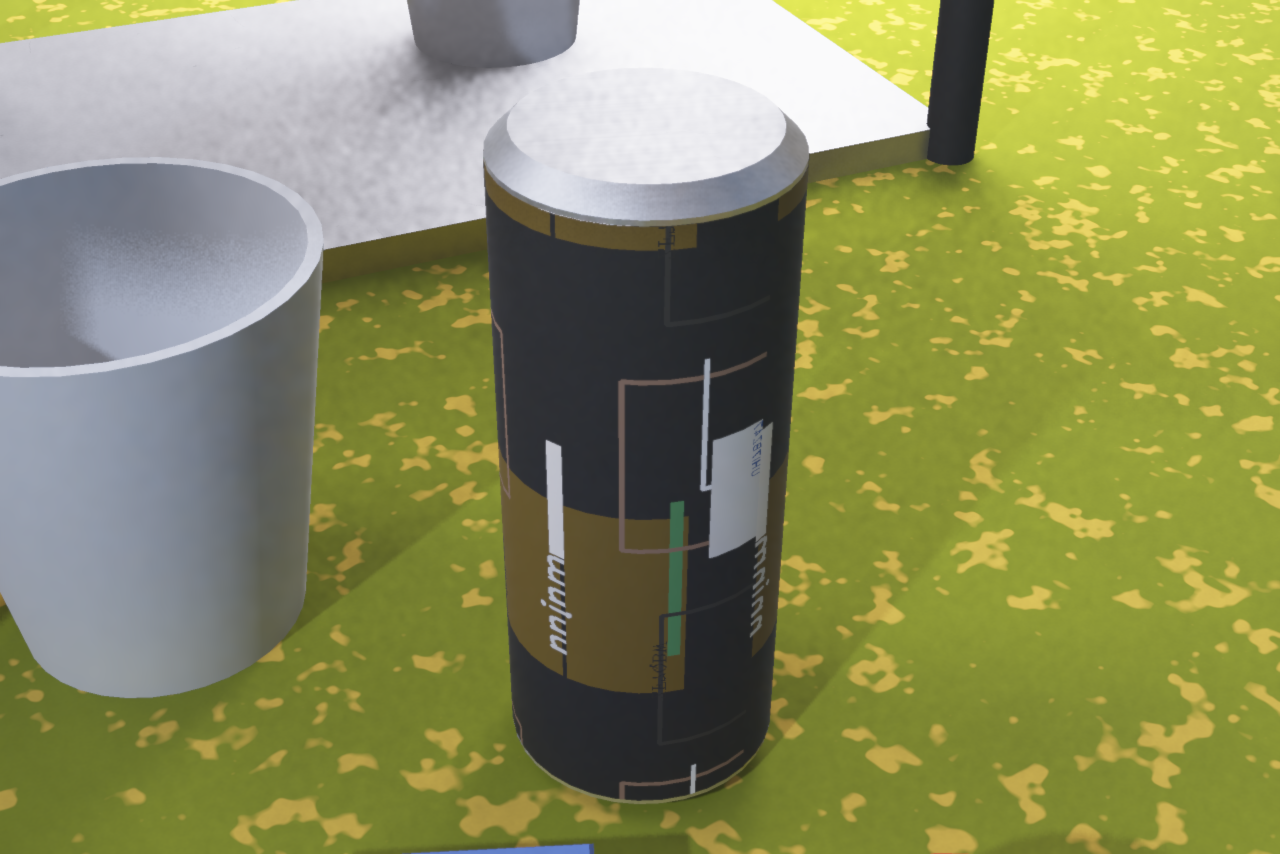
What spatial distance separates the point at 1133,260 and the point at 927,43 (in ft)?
0.592

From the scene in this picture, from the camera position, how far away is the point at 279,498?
334mm

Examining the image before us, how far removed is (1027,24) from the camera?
0.667 m

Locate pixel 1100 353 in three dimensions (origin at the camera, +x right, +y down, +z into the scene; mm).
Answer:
(129, -21, 460)

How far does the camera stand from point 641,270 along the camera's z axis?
0.250 metres

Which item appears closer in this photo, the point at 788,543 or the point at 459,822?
the point at 459,822

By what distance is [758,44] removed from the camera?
0.618 m

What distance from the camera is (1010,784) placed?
1.072 ft

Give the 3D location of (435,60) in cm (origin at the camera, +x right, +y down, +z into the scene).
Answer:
(-7.5, -13.5, 60.4)

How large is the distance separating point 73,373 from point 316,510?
0.119 metres

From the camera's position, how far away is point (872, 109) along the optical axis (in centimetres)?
57.0

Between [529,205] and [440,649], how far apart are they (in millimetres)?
138

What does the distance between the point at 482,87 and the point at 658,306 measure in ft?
1.149

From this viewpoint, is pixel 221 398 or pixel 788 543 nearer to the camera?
pixel 221 398

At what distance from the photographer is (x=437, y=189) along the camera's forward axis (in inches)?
20.36

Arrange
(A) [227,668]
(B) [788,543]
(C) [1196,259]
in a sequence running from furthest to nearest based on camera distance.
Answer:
(C) [1196,259]
(B) [788,543]
(A) [227,668]

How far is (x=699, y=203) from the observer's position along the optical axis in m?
0.246

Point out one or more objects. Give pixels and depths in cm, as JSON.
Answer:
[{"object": "cup", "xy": [163, 443], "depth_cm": 30.1}]
